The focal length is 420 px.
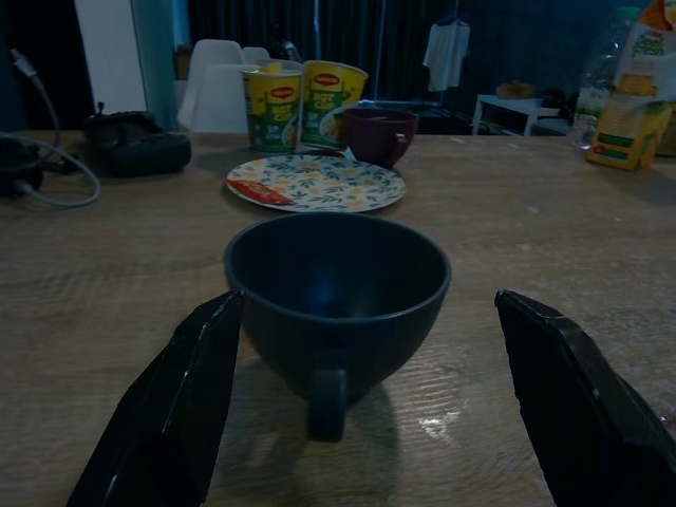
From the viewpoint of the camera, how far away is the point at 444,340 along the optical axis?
0.821 feet

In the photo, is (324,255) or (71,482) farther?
(324,255)

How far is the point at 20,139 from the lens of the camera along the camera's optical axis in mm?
420

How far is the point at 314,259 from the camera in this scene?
0.231m

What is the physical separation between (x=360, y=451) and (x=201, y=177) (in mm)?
385

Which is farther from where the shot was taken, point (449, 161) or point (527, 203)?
point (449, 161)

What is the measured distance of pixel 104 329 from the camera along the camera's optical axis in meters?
0.241

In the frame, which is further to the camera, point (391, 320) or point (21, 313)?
point (21, 313)

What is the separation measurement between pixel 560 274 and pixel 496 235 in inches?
2.88

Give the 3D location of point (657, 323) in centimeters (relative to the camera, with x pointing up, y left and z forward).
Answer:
(-4.7, -21.5, 27.8)

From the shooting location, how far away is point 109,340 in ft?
0.766

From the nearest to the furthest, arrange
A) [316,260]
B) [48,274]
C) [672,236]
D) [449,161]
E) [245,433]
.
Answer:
[245,433]
[316,260]
[48,274]
[672,236]
[449,161]

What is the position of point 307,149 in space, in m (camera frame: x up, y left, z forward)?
(0.156, 0.045, 0.625)

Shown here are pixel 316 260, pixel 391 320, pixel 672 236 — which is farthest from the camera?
pixel 672 236

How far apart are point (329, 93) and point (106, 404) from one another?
469 millimetres

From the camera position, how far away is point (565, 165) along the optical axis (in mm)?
630

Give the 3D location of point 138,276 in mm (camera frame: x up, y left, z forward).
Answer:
(-15, 139, 292)

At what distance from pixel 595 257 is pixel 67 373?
396 mm

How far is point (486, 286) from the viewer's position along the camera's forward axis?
310 millimetres

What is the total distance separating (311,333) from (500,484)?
10.4 centimetres

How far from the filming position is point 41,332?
0.236 meters

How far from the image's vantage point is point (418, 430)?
0.629ft

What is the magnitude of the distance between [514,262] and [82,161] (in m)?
0.500
